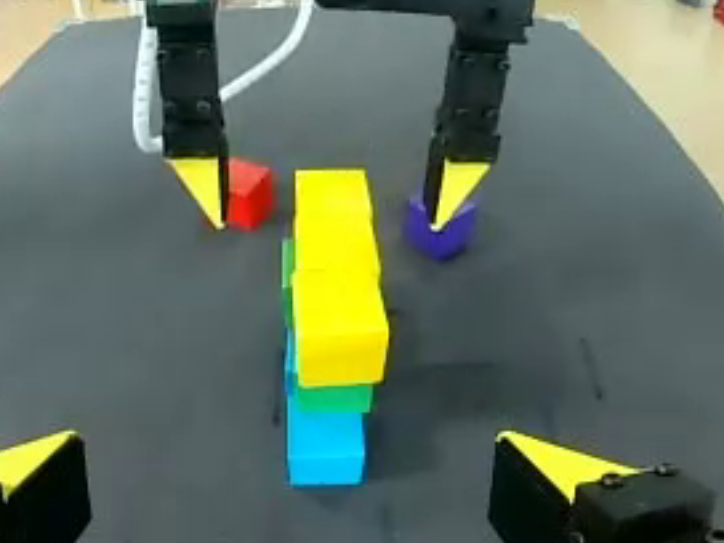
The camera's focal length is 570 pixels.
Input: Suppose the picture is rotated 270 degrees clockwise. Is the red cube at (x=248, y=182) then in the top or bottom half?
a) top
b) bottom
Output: b
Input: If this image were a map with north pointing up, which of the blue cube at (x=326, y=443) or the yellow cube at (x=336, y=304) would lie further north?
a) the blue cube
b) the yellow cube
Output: b
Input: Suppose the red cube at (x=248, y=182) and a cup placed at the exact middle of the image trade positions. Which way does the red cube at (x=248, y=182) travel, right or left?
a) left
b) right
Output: b
